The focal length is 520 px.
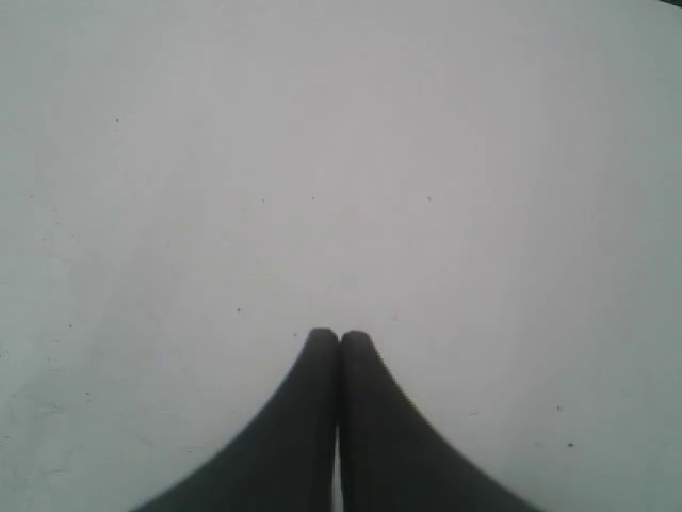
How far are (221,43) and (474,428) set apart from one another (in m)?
0.284

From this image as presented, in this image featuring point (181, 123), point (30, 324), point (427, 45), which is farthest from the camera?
point (427, 45)

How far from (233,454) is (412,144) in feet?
0.950

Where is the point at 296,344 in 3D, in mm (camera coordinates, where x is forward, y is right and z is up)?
(288, -23, -61)

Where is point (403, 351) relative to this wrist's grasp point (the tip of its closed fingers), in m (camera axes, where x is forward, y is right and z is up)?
(0.172, 0.036, -0.034)

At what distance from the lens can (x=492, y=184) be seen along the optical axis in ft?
1.099

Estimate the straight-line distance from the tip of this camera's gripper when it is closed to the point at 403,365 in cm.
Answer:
17.8

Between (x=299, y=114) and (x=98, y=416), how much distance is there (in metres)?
0.206

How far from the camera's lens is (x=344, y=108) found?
34.4 centimetres

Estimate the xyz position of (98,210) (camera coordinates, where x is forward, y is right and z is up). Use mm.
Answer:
(303, -138, 13)

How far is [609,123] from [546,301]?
0.457 ft

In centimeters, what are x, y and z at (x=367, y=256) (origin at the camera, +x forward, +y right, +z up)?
(30.9, 1.6, -1.4)

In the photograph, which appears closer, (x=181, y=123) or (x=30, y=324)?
(x=30, y=324)

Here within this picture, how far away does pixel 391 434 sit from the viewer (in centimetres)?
7.7

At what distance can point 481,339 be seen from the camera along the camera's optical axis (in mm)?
299

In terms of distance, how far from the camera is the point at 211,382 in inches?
10.89

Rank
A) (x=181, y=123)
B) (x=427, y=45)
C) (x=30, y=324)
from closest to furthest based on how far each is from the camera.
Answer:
(x=30, y=324) → (x=181, y=123) → (x=427, y=45)

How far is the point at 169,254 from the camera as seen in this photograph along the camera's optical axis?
298mm

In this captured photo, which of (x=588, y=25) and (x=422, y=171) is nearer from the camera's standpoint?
(x=422, y=171)

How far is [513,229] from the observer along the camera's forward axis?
1.067 feet

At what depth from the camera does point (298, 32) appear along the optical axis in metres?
0.361

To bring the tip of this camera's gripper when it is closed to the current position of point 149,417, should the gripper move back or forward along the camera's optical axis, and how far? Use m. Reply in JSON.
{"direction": "forward", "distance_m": 0.148}

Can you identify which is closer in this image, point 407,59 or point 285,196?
point 285,196

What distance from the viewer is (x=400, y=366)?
29.0 cm

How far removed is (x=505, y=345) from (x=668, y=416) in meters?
0.097

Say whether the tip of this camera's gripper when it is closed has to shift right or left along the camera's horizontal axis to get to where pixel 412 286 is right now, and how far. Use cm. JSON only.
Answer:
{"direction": "right", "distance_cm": 4.3}

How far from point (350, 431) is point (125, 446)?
218 mm
